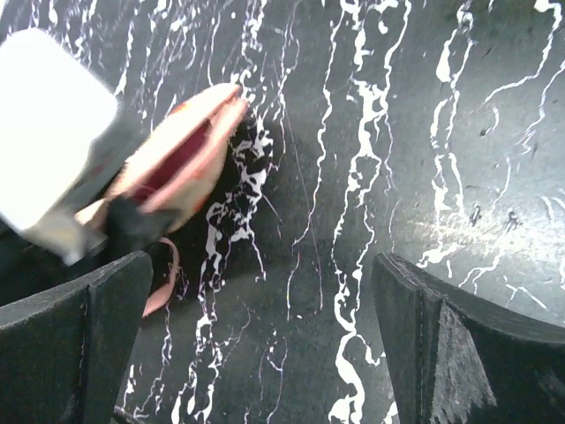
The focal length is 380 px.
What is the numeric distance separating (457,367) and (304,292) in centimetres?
22.2

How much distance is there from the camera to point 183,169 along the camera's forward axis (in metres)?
0.244

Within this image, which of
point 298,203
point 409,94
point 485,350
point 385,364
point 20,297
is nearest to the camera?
point 485,350

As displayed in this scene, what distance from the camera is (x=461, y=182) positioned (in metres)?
0.260

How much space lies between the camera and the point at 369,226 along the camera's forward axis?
0.285 meters

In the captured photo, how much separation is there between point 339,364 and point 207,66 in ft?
1.024

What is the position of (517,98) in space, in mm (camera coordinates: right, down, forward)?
(156, -75, 253)

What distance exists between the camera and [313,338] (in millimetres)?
289

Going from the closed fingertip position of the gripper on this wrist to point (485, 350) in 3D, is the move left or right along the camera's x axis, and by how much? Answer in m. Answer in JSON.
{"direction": "right", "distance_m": 0.047}

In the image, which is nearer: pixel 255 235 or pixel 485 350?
pixel 485 350

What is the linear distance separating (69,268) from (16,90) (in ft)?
0.296

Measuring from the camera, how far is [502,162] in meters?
0.250

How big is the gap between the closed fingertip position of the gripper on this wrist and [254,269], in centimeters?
18.0

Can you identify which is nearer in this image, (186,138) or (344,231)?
(186,138)

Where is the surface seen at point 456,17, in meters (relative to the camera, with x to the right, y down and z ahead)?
(0.129, -0.144, 0.283)

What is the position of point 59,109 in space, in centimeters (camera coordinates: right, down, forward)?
(-6.2, -2.8, 10.6)

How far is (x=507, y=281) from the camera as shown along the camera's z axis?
0.776 ft

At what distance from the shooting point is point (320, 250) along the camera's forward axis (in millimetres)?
300

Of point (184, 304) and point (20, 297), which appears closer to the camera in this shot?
point (20, 297)

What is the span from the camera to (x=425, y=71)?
28.7 cm

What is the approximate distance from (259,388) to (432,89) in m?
0.265

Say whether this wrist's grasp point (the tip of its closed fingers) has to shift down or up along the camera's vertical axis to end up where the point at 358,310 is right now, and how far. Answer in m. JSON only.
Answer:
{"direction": "down", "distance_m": 0.053}

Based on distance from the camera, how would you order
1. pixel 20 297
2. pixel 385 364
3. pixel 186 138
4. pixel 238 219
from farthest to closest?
1. pixel 238 219
2. pixel 385 364
3. pixel 186 138
4. pixel 20 297

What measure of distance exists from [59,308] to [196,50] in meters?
0.383

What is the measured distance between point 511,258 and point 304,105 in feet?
0.650

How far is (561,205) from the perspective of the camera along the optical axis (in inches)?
9.07

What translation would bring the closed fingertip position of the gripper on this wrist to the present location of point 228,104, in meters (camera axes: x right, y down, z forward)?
(-0.029, -0.093, 0.115)
